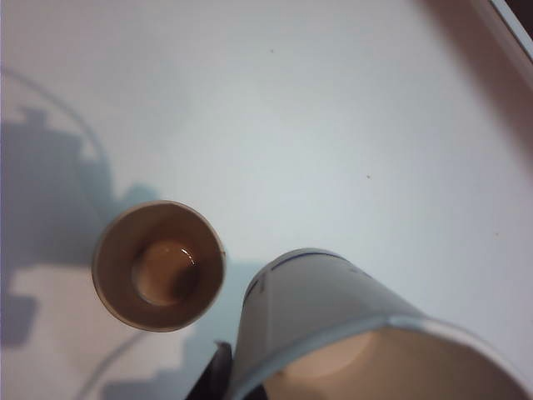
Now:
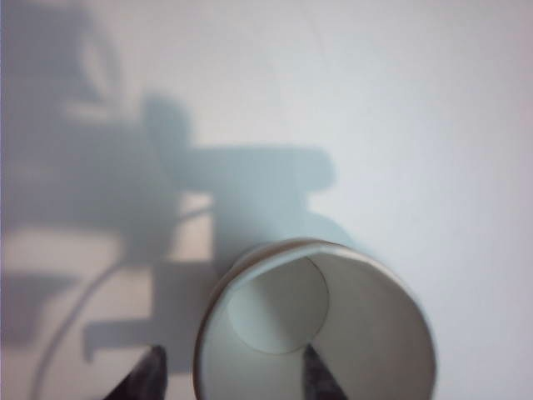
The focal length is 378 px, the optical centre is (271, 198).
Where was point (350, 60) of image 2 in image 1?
[213, 131]
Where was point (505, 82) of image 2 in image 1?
[313, 140]
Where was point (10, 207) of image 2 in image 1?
out of view
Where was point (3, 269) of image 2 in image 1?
out of view
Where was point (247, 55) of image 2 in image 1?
[145, 130]
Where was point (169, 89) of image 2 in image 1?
[92, 152]
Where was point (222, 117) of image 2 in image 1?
[129, 168]
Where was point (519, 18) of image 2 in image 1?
[318, 103]
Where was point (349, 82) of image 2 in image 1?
[213, 143]
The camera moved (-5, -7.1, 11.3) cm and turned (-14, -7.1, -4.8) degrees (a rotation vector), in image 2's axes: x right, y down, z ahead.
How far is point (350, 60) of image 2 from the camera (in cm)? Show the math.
Same point in image 1: (213, 131)
Lens distortion: small
With the camera's turn undone = (213, 131) rotated by (14, 7.1, 4.8) degrees = (268, 28)
Shift in x = 268 - 350 = -82 px
Pixels from centre = 268 - 271 = -3 px
Depth = (focal length * move right - pixels from centre * move ahead) / shift = (378 * (-5) - (-3) * 11.3) / (-82) = (-1890 - (-33.9)) / (-82) = -1856.1 / (-82) = 22.6 cm
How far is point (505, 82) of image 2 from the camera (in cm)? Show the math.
Same point in image 1: (313, 140)
Lens distortion: small
With the camera's turn undone = (313, 140) rotated by (14, 7.1, 4.8) degrees = (376, 43)
Shift in x = 376 - 505 = -129 px
Pixels from centre = 376 - 271 = 105 px
Depth = (focal length * move right - pixels from centre * move ahead) / shift = (378 * (-5) - 105 * 11.3) / (-129) = (-1890 - 1186.5) / (-129) = -3076.5 / (-129) = 23.8 cm
